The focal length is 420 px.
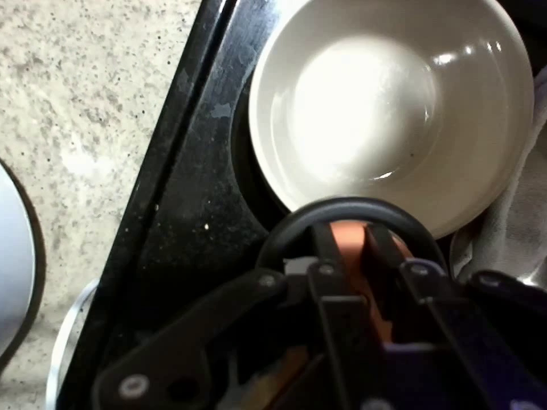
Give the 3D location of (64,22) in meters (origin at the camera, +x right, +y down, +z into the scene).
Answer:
(-0.175, -0.153, 0.350)

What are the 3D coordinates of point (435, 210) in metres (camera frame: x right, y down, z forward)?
(0.102, 0.003, 0.265)

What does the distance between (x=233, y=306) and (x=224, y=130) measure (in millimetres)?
239

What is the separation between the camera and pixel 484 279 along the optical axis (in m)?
0.120

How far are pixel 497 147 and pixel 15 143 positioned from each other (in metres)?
0.377

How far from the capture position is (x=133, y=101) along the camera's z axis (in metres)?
0.361

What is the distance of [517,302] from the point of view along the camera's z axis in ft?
0.361

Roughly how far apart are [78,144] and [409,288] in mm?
334

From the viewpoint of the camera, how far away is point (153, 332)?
1.166 feet

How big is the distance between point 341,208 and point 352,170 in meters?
0.151

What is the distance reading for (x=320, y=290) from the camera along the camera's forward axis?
0.115m

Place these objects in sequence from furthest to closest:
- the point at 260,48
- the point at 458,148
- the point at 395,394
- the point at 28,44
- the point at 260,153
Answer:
the point at 28,44
the point at 260,48
the point at 458,148
the point at 260,153
the point at 395,394

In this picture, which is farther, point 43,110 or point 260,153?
point 43,110

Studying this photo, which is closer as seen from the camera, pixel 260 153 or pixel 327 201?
pixel 327 201

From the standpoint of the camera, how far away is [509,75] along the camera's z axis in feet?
0.775

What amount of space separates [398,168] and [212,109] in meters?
0.149

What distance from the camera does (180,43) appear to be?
353 millimetres

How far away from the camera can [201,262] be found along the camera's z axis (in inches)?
13.63

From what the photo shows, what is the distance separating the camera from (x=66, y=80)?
14.05 inches

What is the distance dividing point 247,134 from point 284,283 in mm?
223

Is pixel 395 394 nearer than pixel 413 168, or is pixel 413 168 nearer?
pixel 395 394

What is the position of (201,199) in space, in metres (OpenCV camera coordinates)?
(-0.058, -0.005, 0.338)

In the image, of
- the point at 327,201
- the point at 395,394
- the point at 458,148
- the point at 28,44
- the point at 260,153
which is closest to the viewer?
the point at 395,394
